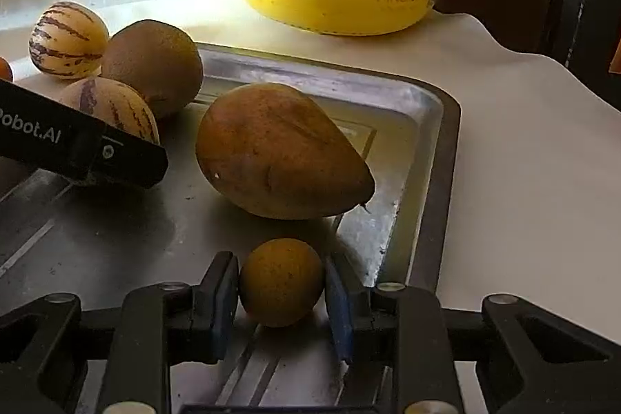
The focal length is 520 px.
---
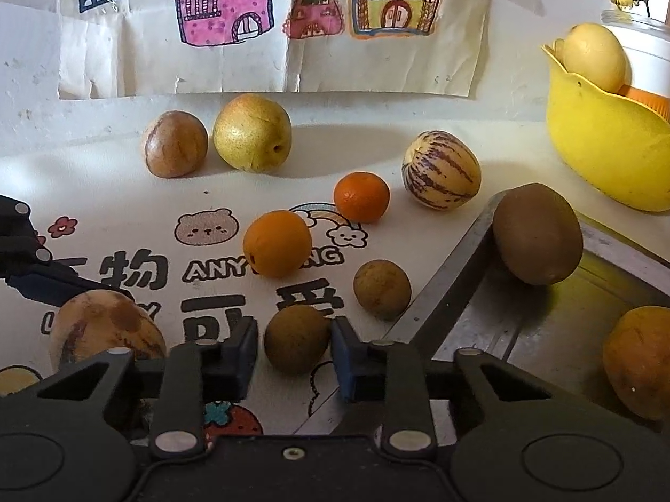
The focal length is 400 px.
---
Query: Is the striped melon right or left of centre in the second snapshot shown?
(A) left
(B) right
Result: B
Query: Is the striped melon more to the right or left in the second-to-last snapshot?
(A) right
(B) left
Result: B
